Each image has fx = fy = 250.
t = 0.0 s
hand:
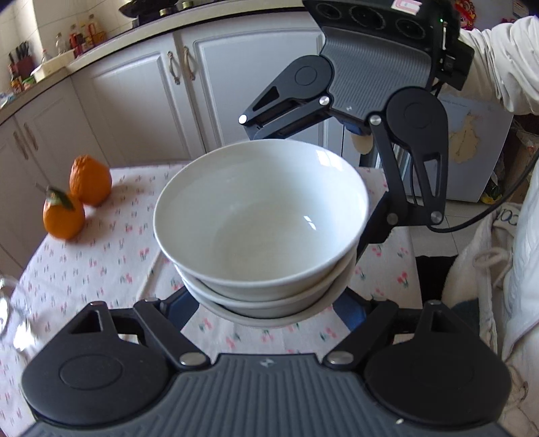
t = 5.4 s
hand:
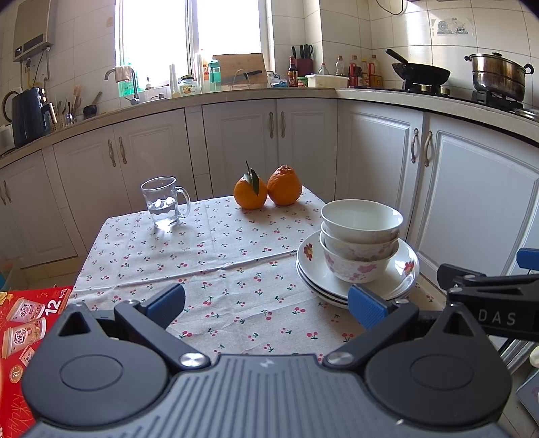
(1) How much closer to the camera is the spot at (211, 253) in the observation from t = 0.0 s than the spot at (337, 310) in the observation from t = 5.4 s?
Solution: 17.5 cm.
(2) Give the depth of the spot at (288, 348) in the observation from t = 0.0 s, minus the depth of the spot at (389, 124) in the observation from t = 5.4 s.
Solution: -73.3 cm.
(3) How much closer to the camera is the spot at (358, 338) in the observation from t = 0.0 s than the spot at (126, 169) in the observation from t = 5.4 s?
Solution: 102.1 cm.
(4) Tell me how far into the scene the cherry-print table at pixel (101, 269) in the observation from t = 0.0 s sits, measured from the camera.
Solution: 27.8 cm.
